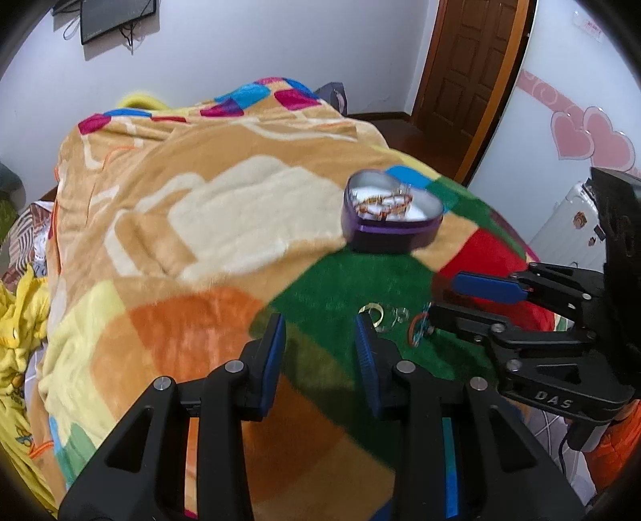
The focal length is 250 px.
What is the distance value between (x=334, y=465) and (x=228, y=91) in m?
1.520

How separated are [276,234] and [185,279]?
3.58 inches

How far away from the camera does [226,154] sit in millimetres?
278

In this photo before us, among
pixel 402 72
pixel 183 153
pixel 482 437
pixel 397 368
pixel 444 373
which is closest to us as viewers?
pixel 482 437

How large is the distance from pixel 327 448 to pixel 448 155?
6.515 ft

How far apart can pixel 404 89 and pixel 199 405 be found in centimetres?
231.3

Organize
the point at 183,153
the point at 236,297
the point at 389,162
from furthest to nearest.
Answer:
the point at 389,162 > the point at 183,153 > the point at 236,297

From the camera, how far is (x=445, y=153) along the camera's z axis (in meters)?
1.603

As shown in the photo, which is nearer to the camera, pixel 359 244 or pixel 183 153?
pixel 359 244

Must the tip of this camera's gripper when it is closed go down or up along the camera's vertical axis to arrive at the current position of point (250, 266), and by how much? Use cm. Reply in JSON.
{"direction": "up", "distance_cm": 2.8}

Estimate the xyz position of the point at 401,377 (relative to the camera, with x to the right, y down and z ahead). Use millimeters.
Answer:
(26, 38, 70)

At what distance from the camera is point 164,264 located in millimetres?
192

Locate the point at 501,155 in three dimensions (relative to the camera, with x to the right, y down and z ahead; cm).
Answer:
(84.4, -48.0, 84.6)

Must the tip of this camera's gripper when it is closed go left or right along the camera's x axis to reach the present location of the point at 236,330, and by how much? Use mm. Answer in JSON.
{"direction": "left", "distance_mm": 58}

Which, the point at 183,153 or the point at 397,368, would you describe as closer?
the point at 397,368

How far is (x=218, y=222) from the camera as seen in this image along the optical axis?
0.756ft

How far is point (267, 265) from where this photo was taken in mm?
194

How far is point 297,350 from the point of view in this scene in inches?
5.92

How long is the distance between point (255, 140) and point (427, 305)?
29.2cm

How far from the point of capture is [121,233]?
196 mm

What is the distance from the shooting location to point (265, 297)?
17.9cm

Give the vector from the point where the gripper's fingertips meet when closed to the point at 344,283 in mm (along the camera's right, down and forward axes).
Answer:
(19, -15, 61)

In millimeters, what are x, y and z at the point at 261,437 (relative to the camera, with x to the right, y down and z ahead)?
(-30, 92, 99)

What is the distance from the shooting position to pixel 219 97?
597 mm

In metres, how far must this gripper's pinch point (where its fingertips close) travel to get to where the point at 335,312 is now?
0.046

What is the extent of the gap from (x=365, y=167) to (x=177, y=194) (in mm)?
236

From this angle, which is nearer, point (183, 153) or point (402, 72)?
point (183, 153)
